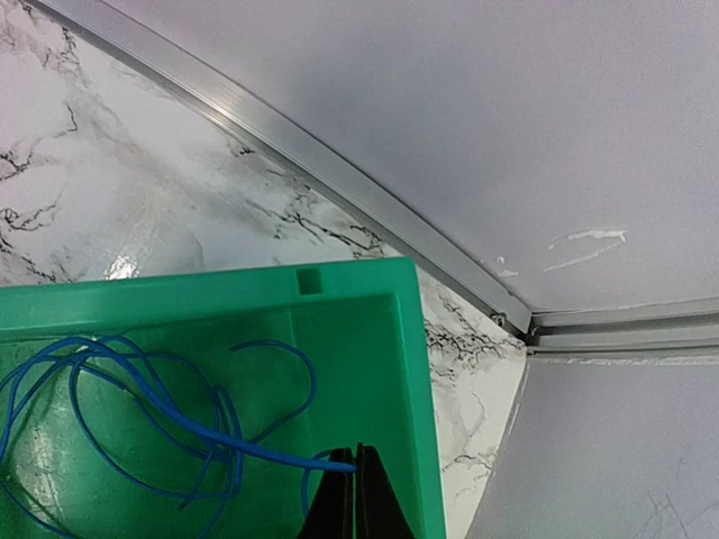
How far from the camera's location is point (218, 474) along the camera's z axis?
0.469 ft

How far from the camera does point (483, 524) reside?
0.851 ft

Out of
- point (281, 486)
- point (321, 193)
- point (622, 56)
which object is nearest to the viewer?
point (622, 56)

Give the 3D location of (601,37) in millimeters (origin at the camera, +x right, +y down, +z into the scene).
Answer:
(85, -78, 96)

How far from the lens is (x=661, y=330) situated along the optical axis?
0.209m

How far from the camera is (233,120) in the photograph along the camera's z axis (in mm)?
174

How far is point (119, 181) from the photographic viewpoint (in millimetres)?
143

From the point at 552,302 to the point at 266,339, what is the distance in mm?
219

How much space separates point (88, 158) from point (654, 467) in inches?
14.49

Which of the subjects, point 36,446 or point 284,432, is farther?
point 284,432

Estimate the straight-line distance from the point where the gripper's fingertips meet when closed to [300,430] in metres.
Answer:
0.079

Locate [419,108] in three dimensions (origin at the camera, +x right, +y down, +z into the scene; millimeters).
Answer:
(31, -71, 163)

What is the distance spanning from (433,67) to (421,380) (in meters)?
0.118

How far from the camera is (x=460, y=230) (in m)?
0.238

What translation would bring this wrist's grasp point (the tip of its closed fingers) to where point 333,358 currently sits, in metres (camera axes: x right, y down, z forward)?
(-0.008, -0.017, 0.049)

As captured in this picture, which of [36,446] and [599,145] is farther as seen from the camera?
[599,145]

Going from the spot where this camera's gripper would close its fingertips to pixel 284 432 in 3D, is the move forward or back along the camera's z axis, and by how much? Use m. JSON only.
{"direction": "forward", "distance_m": 0.068}

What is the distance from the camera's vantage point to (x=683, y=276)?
0.577 feet

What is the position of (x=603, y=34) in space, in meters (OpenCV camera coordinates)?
(0.085, -0.078, 0.095)

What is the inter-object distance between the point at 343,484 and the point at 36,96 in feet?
0.637

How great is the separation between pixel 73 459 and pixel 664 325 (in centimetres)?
34.4

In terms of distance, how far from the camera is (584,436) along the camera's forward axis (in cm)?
23.9

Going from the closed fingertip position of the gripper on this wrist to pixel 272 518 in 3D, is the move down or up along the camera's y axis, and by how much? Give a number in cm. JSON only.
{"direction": "down", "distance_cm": 6.4}

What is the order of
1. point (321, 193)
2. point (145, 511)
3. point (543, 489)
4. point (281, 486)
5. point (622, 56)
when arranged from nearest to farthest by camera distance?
1. point (622, 56)
2. point (145, 511)
3. point (281, 486)
4. point (321, 193)
5. point (543, 489)

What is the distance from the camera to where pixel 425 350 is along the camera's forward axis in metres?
0.111

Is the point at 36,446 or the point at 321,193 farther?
the point at 321,193

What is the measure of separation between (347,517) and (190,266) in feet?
0.401
